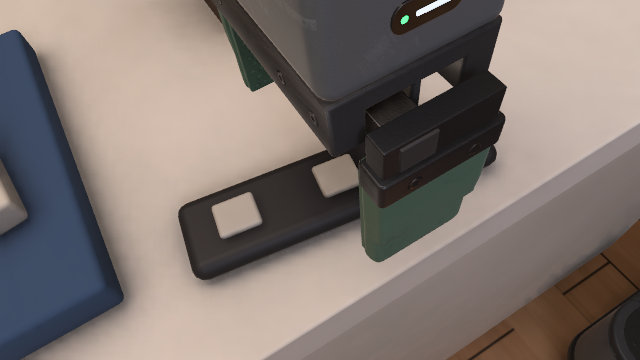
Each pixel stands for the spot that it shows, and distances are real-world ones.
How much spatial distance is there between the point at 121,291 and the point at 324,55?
0.612 ft

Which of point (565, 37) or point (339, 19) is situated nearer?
point (339, 19)

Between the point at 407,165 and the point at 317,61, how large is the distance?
0.037 m

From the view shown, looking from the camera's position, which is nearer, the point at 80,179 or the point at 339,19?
the point at 339,19

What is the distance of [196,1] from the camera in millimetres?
358

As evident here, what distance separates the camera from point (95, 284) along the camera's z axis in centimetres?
21.4

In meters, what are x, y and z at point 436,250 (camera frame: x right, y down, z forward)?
(0.058, 0.035, 0.234)

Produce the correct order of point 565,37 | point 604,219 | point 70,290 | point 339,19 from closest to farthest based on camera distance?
point 339,19 → point 70,290 → point 565,37 → point 604,219

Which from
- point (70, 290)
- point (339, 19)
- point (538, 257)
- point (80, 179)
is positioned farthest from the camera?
point (538, 257)

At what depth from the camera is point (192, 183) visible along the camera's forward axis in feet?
0.880

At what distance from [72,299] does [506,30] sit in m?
0.297

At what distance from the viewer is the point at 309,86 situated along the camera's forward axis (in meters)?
0.107

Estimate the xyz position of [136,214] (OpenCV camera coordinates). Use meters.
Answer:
(-0.102, 0.019, 0.261)

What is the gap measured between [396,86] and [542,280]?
75.0 cm

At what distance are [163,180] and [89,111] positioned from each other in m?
0.083

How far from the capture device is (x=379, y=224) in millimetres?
140

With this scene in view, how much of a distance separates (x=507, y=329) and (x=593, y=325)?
6.07 inches

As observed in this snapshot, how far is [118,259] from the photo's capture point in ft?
0.809

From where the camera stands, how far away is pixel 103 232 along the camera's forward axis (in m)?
0.256

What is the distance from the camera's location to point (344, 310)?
0.736 feet

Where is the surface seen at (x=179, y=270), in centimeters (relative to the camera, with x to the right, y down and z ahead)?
(-7.2, 4.6, 24.0)

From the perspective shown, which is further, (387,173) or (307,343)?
(307,343)

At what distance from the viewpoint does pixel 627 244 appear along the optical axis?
3.296 ft
